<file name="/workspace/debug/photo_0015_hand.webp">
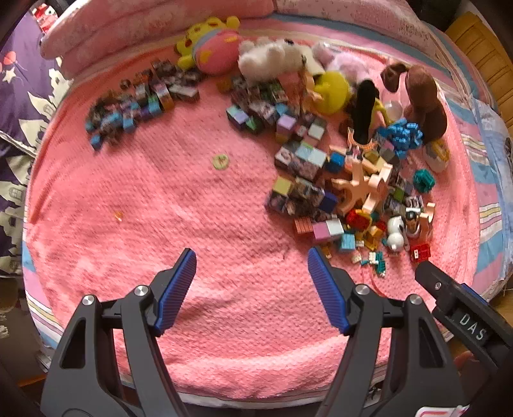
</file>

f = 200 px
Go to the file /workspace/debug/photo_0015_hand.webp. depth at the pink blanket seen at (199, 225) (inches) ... 10
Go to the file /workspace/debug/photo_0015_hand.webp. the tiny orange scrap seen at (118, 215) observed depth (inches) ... 11
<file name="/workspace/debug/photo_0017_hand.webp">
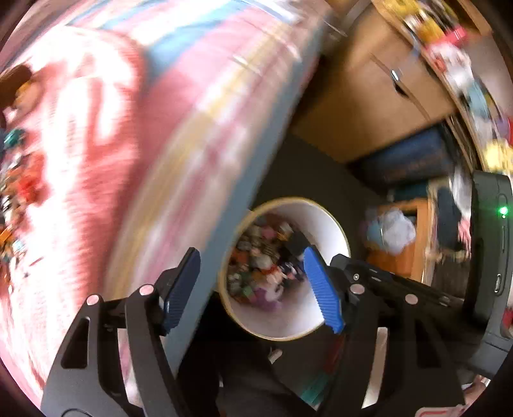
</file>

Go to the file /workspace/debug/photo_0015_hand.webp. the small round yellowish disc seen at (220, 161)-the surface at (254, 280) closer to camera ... surface at (254, 280)
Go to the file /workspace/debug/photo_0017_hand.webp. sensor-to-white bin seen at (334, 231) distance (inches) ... 14
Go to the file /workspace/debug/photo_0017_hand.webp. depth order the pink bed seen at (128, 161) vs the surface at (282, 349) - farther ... surface at (282, 349)
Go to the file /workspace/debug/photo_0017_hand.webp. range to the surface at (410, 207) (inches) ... 29
